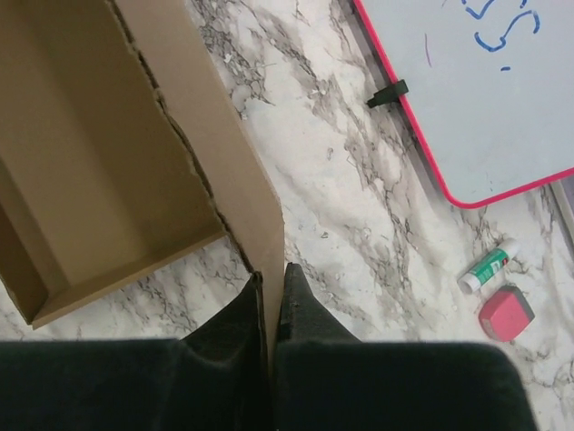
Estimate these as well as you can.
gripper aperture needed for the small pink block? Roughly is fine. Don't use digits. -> fifty-six millimetres
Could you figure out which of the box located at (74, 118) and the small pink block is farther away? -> the small pink block
